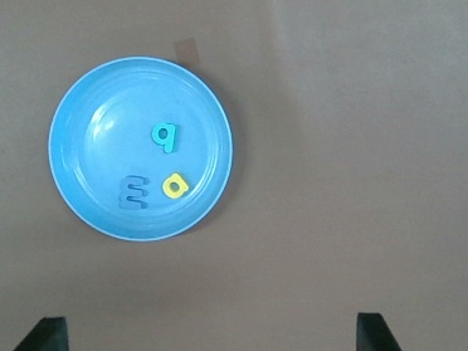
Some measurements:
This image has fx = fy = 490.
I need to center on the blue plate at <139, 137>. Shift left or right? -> Left
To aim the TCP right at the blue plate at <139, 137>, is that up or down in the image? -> Up
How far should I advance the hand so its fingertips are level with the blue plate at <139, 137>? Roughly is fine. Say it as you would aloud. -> Thirty-eight centimetres
